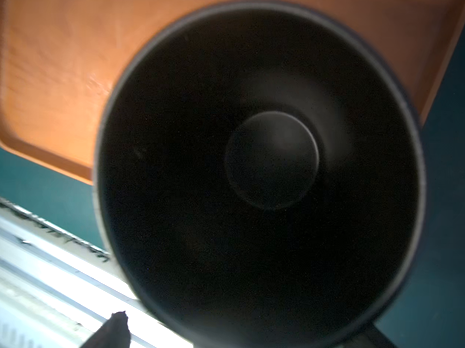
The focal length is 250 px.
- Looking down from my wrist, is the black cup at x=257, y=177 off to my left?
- No
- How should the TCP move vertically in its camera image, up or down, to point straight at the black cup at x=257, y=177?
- Up
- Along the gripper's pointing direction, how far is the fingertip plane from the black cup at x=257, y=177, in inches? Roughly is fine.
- About 3 inches
